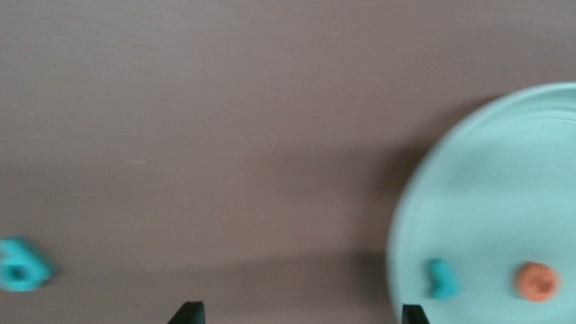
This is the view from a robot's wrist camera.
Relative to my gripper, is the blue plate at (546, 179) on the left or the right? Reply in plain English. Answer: Right, I think.
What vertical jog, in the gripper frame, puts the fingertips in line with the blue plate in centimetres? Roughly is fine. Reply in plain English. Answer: Approximately 5 centimeters up.
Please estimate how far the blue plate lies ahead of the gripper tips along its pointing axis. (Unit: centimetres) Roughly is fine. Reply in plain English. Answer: Still 9 centimeters.
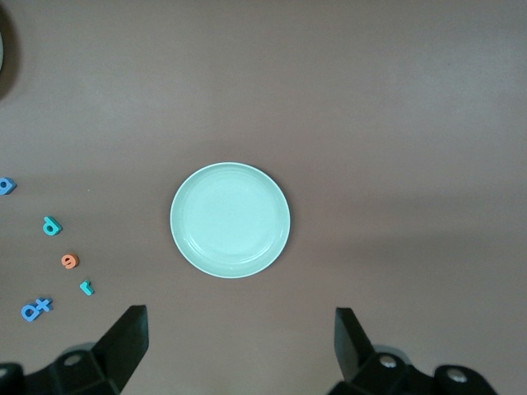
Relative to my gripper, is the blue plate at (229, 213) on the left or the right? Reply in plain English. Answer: Left, I think.
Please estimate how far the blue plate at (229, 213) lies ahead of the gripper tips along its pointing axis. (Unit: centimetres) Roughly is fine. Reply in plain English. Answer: Still 38 centimeters.
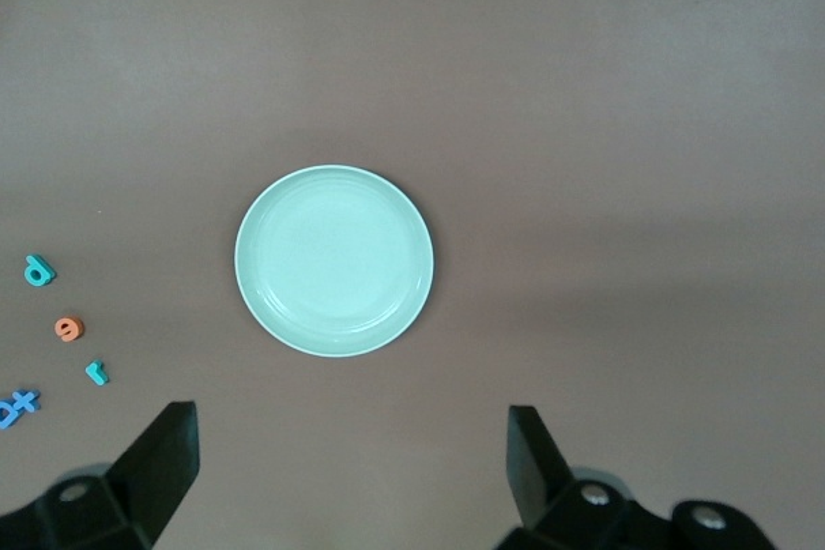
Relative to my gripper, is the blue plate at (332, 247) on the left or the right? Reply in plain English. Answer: Left, I think.
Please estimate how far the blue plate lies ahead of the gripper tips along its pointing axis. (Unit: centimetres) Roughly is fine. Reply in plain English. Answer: Still 38 centimeters.
